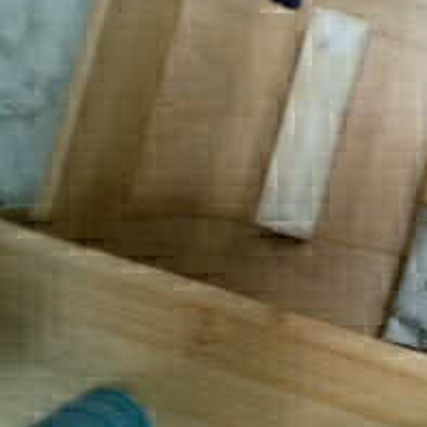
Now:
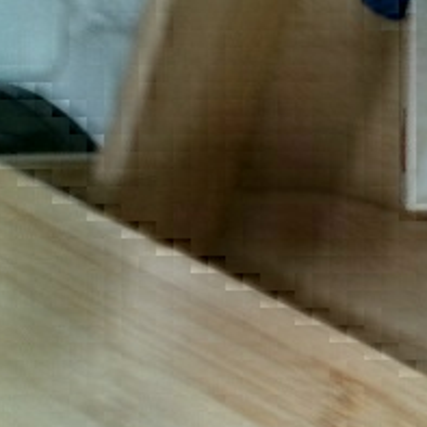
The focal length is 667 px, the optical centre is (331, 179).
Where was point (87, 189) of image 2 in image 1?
[26, 222]
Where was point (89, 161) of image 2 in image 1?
[26, 208]
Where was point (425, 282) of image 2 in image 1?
[261, 269]
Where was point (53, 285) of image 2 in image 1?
[10, 283]
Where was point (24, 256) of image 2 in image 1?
out of view
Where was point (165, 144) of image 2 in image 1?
[75, 189]
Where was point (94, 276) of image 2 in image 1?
[39, 273]
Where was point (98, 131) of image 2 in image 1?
[7, 195]
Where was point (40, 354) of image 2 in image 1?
[2, 331]
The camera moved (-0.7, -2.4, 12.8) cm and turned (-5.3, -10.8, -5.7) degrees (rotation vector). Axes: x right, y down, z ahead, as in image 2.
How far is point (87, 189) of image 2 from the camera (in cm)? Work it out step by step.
Match in image 1: (26, 222)
Lens distortion: small
Without the rotation = (26, 222) rotated by (5.3, 10.8, 5.7) degrees = (168, 137)
Shift in x = 168 - 87 = 81 px
Pixels from centre = 168 - 331 = -163 px
Depth = (focal length · move right - pixels from centre · move ahead) / shift = (667 · (-0.7) - (-163) · 12.8) / 81 = (-466.9 - (-2086.4)) / 81 = 1619.5 / 81 = 20.0 cm
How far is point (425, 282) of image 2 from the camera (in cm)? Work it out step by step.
Match in image 1: (261, 269)
Lens distortion: small
Without the rotation = (261, 269) rotated by (5.3, 10.8, 5.7) degrees = (382, 205)
Shift in y = 205 - 282 = -77 px
Pixels from centre = 205 - 179 = 26 px
Depth = (focal length · move down - pixels from centre · move ahead) / shift = (667 · (-2.4) - 26 · 12.8) / (-77) = (-1600.8 - 332.8) / (-77) = -1933.6 / (-77) = 25.1 cm
